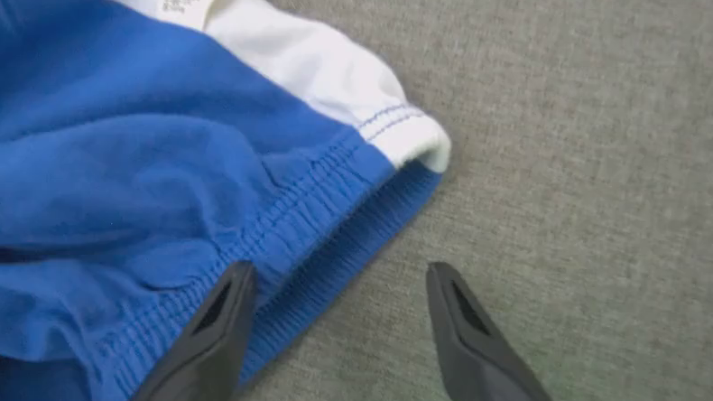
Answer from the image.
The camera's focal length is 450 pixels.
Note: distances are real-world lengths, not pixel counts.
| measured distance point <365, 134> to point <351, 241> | 30 millimetres |
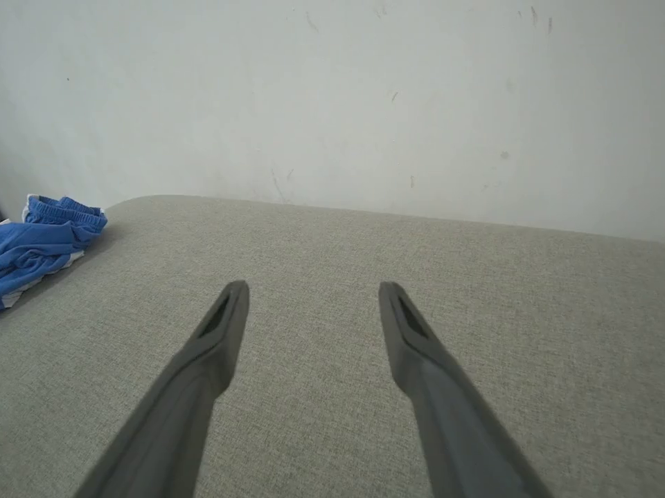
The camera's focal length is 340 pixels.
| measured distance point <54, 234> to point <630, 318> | 548 millimetres |
